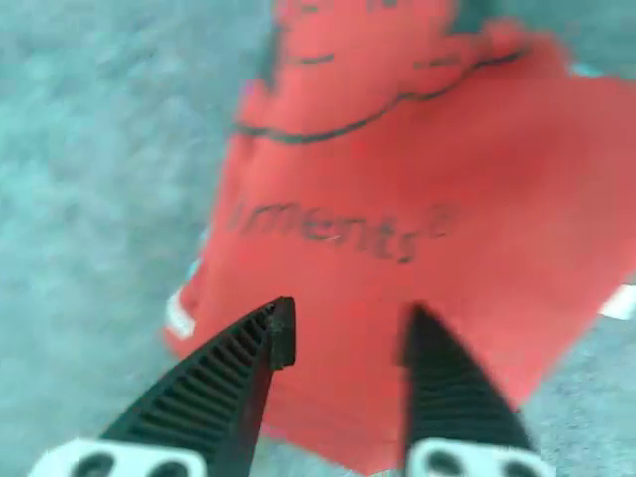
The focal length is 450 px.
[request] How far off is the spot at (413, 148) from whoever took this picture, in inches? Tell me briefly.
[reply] Approximately 7.1 inches.
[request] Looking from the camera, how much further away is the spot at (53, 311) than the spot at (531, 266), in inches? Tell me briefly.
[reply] The spot at (53, 311) is 1.7 inches farther back.
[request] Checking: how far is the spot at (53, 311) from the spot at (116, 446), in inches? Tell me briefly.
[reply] Around 6.8 inches, point to point.
